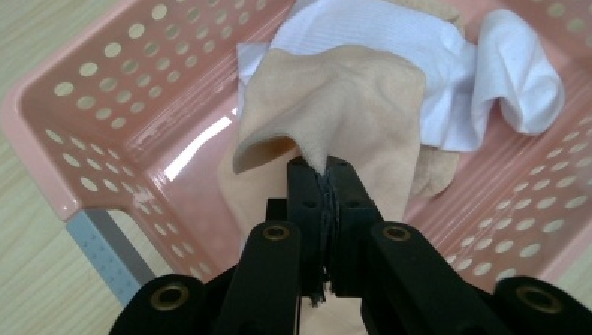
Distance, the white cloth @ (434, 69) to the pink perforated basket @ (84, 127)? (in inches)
Best guess: 7.7 in.
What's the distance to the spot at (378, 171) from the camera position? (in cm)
15.7 cm.
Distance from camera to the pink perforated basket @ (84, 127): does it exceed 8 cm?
yes
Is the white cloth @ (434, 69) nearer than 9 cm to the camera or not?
no
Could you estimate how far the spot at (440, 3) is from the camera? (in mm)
About 222 mm from the camera.
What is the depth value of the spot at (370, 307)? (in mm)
Approximately 77 mm.
